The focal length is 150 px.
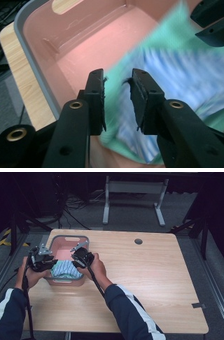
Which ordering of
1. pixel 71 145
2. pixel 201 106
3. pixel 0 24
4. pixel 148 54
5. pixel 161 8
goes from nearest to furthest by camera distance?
pixel 71 145
pixel 201 106
pixel 148 54
pixel 161 8
pixel 0 24

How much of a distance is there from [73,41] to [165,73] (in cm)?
16.5

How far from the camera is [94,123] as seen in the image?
85mm

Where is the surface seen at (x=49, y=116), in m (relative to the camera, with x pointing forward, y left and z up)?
(0.221, 0.092, -0.048)

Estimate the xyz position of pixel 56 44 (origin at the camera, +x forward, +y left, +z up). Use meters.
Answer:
(0.257, 0.095, 0.068)

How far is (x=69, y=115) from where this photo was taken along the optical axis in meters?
0.067

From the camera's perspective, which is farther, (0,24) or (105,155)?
(0,24)

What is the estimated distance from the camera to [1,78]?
3.819 feet

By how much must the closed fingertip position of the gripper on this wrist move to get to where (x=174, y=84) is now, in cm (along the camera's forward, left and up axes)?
(7.4, -6.9, 0.1)

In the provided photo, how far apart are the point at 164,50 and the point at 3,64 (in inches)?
51.98

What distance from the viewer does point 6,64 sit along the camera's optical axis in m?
1.156

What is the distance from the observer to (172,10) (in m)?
0.208

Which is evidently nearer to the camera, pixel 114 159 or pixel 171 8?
pixel 114 159

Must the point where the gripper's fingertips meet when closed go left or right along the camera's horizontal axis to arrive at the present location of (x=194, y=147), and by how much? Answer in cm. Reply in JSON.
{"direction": "right", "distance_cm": 2.0}

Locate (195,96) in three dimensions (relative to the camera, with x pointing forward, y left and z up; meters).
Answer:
(0.174, -0.094, -0.015)

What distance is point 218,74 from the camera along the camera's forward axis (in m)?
0.178

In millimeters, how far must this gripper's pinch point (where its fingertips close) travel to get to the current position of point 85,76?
132

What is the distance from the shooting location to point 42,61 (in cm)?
18.3

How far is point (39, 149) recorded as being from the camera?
0.063 metres

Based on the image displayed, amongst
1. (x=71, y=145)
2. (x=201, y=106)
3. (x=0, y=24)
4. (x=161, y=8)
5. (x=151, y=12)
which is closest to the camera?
(x=71, y=145)

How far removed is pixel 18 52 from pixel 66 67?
11.9cm

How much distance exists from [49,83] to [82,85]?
0.256 feet

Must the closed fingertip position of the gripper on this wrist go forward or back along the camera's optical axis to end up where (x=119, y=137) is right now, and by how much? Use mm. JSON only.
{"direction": "forward", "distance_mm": 64}

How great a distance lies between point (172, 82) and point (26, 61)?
0.821ft

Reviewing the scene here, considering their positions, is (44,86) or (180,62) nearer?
(44,86)

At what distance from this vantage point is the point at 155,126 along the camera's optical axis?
0.078 meters
